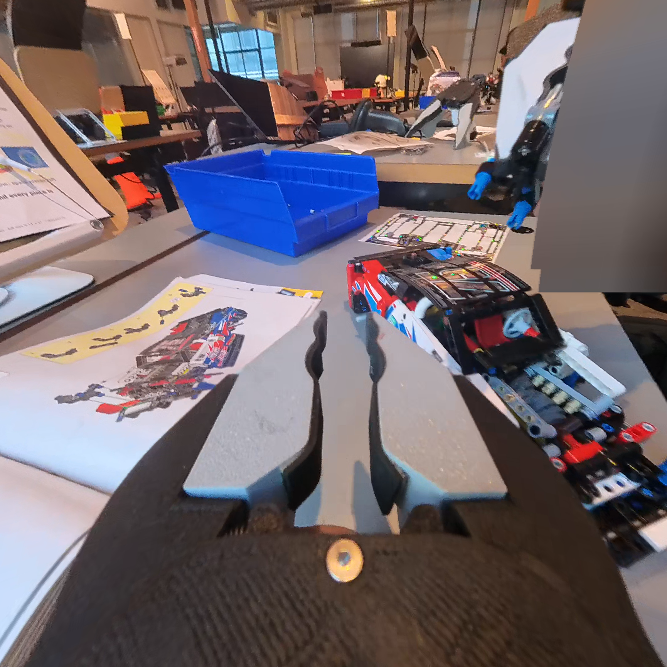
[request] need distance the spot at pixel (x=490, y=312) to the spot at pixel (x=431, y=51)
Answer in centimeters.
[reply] 358.2 cm
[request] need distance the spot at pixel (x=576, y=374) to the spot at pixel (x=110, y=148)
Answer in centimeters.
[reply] 197.4 cm
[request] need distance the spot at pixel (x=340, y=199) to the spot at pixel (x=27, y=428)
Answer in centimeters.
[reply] 53.1 cm
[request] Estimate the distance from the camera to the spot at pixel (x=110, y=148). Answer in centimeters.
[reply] 151.5 cm
